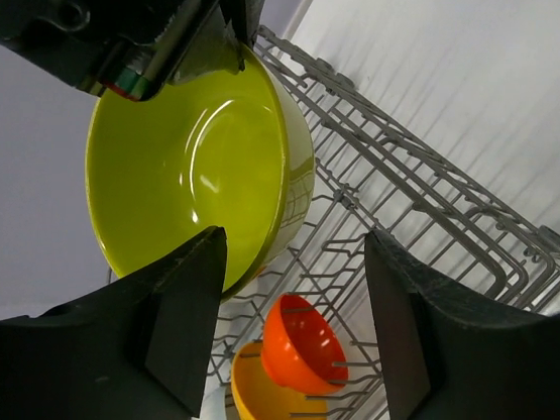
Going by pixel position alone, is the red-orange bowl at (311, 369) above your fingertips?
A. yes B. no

B.

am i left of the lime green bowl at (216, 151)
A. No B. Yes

A.

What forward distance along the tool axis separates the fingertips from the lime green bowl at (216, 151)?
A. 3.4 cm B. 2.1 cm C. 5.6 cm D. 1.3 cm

C.

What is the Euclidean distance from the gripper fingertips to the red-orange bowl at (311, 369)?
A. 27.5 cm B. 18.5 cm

A.

